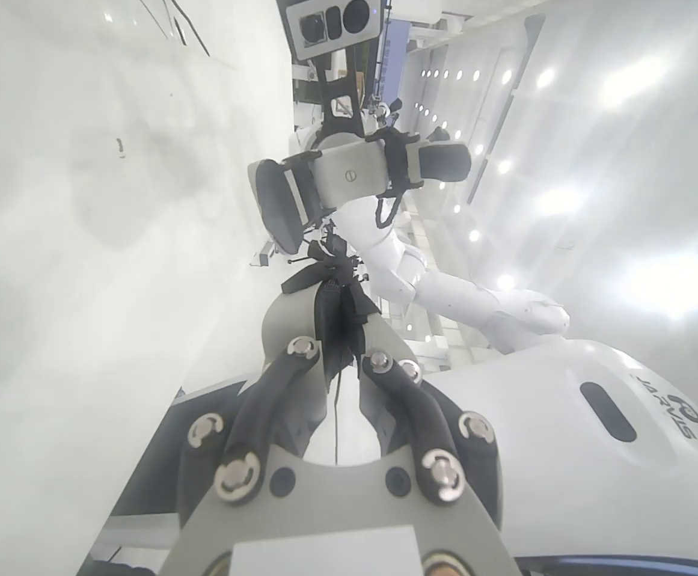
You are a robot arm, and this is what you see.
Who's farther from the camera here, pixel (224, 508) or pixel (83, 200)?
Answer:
pixel (83, 200)
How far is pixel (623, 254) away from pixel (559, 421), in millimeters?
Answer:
around 5036 mm
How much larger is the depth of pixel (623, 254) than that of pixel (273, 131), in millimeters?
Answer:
around 3309 mm
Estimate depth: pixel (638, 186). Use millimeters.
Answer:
around 3582 mm
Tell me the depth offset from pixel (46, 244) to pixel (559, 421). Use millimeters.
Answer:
around 178 mm
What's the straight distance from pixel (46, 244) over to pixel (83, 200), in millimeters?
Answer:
around 34 mm
